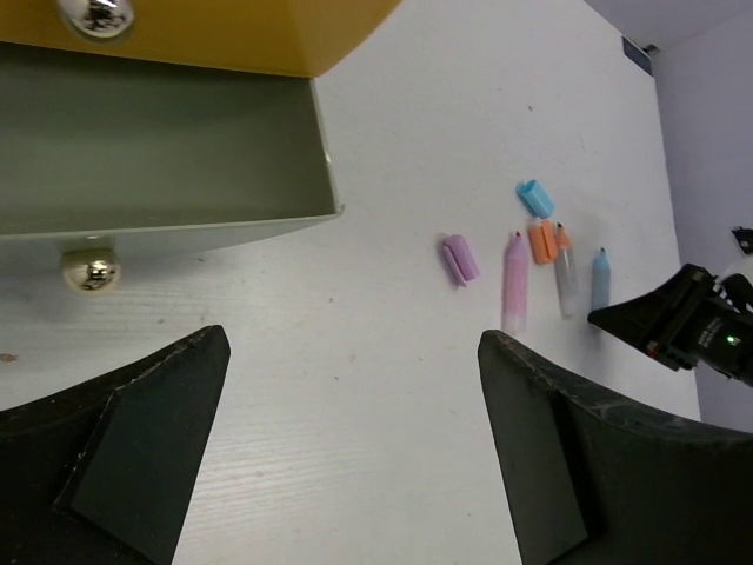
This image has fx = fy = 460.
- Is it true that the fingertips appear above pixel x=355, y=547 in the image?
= yes
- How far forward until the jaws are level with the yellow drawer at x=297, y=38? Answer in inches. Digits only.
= 4.6
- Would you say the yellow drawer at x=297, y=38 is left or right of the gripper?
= left
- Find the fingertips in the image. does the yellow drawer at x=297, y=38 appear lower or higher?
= higher
